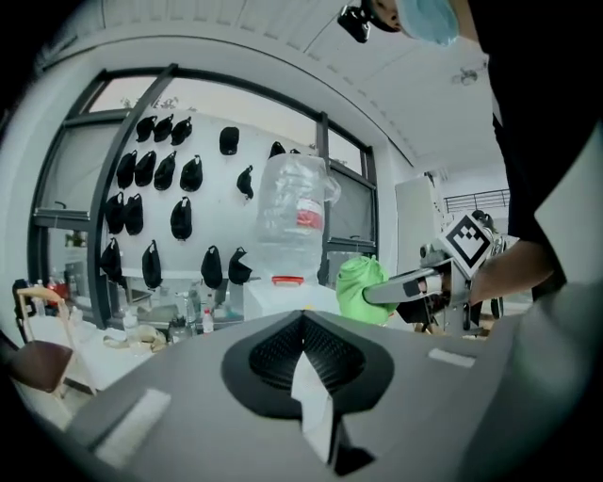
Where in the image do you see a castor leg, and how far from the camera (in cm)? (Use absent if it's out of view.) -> absent
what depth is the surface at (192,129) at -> Close to 74.1 centimetres.
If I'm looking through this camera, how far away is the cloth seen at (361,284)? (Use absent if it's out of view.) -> It's roughly 18.4 centimetres from the lens.
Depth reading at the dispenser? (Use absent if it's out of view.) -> Estimated at 44.1 centimetres.
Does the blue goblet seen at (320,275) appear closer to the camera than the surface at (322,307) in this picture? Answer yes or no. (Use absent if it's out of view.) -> absent
